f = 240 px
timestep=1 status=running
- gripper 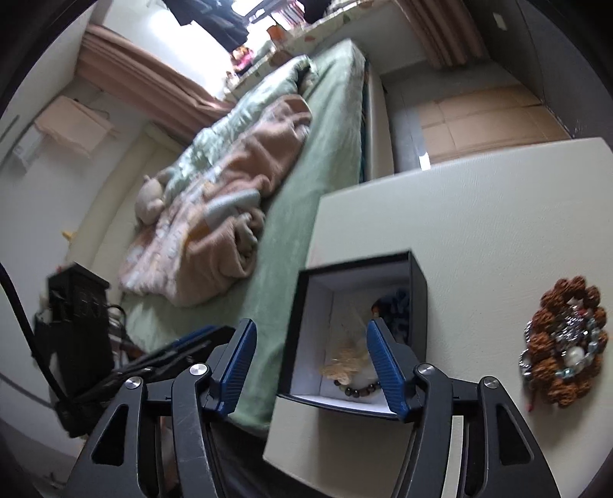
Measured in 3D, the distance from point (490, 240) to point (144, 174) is 247.4 centimetres.
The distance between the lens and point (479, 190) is 18.5 centimetres.
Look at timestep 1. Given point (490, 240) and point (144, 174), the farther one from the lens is point (144, 174).
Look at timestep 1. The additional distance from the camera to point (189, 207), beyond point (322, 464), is 39.8 centimetres.
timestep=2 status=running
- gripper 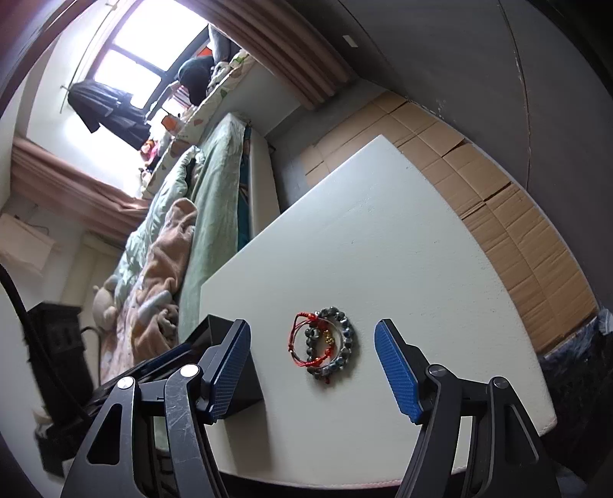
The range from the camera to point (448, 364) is 13.9 centimetres.
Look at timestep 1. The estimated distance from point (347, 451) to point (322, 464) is 3.1 centimetres.
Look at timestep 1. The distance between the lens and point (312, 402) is 15.4 centimetres.
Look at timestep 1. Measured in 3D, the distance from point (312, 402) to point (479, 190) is 24.6 centimetres.
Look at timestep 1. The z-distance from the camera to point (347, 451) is 15.8 centimetres.
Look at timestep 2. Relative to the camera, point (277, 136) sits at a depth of 159.7 centimetres.
